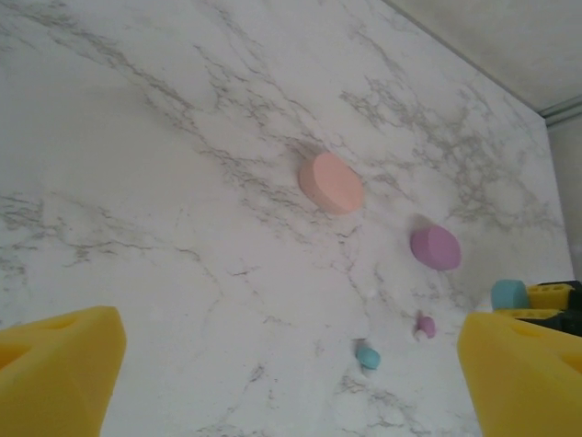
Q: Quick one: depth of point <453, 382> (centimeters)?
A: I'd estimate 37.9 centimeters.
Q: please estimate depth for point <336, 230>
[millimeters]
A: 326 millimeters.
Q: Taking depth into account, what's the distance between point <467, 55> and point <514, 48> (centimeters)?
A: I get 7.7 centimeters.
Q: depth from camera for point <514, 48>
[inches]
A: Somewhere near 23.0 inches.
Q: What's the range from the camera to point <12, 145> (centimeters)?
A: 19.7 centimeters from the camera.
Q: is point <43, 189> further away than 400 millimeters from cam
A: No.
